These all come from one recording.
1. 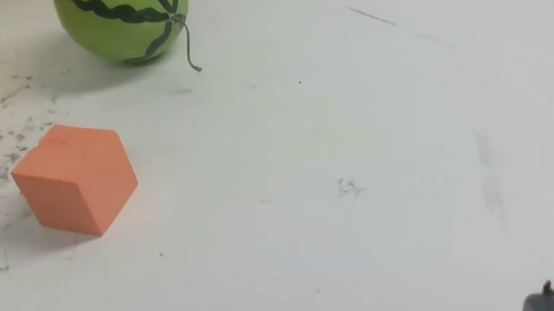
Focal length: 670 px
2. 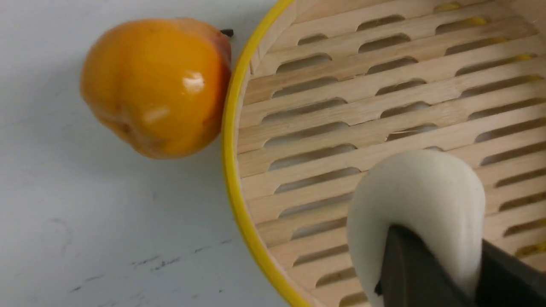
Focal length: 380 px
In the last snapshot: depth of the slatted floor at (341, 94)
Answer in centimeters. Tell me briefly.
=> Around 23.3 centimetres.
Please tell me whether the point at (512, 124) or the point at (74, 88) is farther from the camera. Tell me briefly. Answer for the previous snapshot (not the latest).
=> Probably the point at (74, 88).
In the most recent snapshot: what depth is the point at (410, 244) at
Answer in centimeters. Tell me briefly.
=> Looks like 10.1 centimetres.
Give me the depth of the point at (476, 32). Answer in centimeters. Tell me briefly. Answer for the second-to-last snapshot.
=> The point at (476, 32) sits about 39.0 centimetres away.
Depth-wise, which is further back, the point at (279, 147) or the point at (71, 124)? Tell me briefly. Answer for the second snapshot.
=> Farther: the point at (71, 124)
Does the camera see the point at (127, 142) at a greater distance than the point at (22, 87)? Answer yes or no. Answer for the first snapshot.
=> no
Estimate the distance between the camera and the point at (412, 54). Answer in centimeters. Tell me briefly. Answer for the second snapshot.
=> It's roughly 23.8 centimetres from the lens.
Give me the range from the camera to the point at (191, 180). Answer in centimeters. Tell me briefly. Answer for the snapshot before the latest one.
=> Somewhere near 33.7 centimetres.
